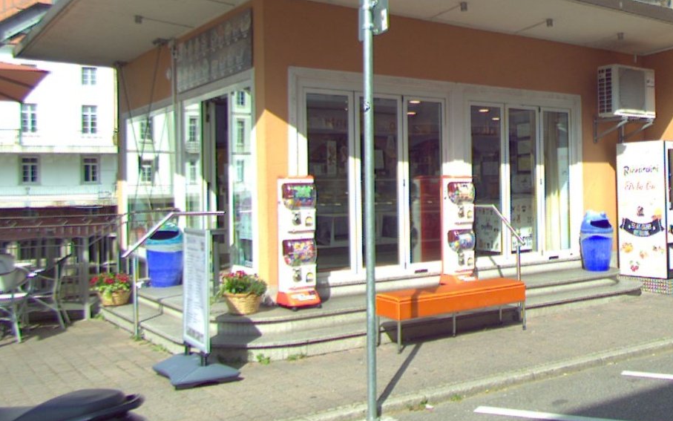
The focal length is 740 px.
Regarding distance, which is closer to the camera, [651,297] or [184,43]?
[651,297]

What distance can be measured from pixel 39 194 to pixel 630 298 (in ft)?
174

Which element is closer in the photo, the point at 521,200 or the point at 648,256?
the point at 648,256

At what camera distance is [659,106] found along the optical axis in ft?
33.7

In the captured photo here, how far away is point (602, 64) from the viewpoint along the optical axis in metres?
9.59

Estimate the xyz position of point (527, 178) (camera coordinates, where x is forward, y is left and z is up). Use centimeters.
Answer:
(1050, -280, 44)

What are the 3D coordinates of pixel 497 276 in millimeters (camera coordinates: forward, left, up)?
(7693, -1710, -680)

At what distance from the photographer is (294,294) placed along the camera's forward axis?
7.34 meters

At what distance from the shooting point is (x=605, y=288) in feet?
29.2

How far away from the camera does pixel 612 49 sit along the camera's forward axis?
33.1 feet

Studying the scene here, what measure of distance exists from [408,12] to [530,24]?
1.71 meters

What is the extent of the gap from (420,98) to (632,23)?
3.07 metres

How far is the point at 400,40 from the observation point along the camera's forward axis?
834 centimetres

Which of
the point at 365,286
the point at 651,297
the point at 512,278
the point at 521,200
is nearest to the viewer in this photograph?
the point at 512,278

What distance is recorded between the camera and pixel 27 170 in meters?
56.2

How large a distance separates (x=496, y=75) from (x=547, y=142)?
1.56 meters

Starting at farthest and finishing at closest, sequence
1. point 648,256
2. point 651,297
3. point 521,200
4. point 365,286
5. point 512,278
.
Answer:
point 521,200
point 648,256
point 651,297
point 365,286
point 512,278

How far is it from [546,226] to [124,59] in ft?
22.6

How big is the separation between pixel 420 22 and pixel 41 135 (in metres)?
52.3

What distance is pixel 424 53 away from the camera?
27.9 feet

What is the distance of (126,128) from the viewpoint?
12.4m

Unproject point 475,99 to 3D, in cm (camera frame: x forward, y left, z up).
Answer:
(891, -172, 132)
